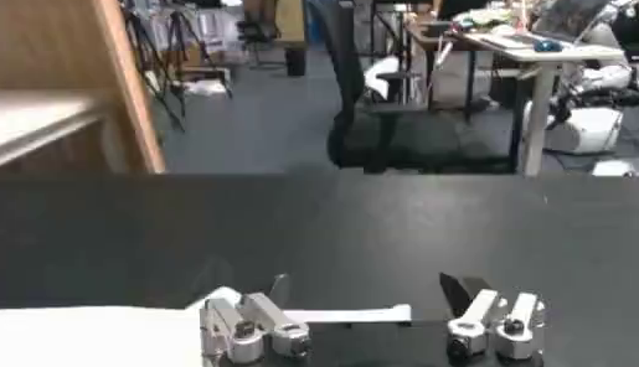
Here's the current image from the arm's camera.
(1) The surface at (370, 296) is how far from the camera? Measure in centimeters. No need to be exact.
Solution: approximately 34 cm
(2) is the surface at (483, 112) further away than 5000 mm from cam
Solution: no
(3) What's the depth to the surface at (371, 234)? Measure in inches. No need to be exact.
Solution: approximately 17 in
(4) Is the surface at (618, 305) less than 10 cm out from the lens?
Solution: no
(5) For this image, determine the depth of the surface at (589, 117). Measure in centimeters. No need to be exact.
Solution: approximately 241 cm
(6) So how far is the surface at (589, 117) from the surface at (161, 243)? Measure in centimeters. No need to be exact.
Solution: approximately 276 cm
